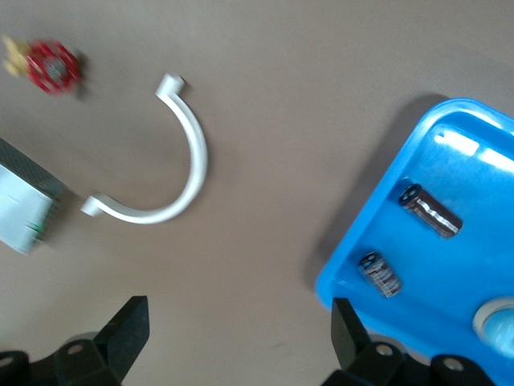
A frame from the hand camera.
Prompt: Pushing the tray at (450, 133) rightward: does that bring it nearer the image centre?
Response: No.

Prompt: If a hand at the photo's centre reaches for the tray at (450, 133), does it go right or left?
Response: Right.

